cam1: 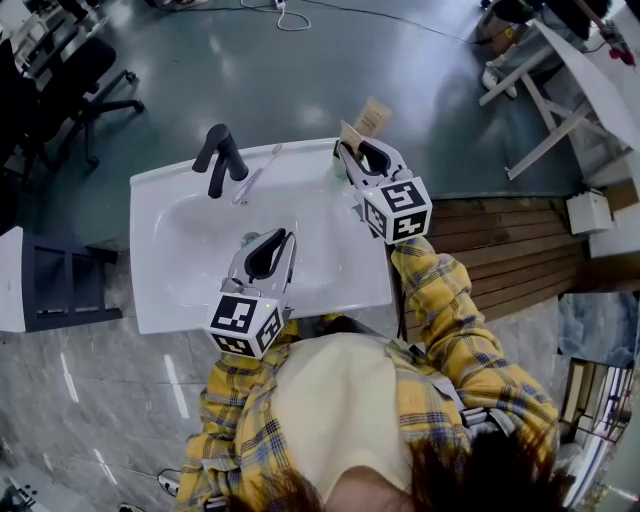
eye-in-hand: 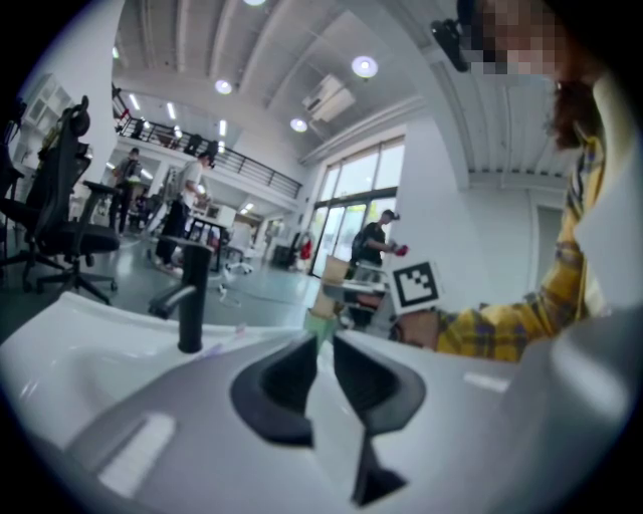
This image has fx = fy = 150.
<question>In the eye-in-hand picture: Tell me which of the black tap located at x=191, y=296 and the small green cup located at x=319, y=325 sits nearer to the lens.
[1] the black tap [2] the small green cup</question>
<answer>1</answer>
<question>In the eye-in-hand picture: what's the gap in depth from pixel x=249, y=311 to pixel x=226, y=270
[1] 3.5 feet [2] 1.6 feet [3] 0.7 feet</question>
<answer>1</answer>
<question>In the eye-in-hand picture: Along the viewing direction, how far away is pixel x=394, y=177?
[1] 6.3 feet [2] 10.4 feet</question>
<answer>2</answer>
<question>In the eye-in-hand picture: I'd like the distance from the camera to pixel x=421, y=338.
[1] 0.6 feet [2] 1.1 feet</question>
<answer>1</answer>
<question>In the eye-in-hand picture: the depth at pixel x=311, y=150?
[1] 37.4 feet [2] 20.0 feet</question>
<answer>2</answer>
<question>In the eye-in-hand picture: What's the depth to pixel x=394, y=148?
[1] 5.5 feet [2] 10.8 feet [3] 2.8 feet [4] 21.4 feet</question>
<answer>2</answer>
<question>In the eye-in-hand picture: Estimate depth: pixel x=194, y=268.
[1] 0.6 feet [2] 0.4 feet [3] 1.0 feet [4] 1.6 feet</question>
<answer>1</answer>
